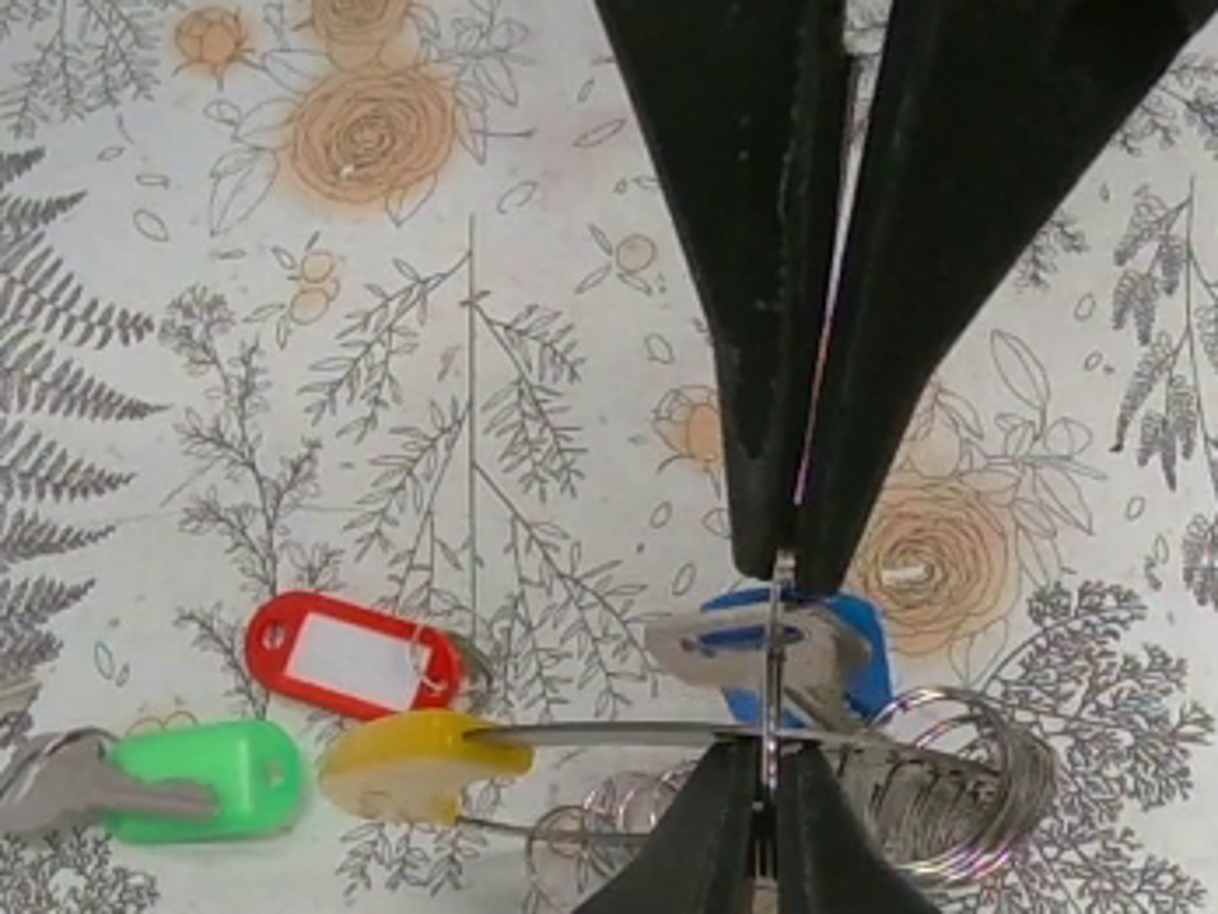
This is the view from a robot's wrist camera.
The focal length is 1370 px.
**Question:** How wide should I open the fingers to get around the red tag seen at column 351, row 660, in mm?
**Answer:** ~22 millimeters

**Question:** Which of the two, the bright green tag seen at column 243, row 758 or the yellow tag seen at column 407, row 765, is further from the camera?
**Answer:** the bright green tag

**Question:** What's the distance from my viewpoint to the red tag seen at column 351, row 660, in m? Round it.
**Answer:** ~0.28 meters

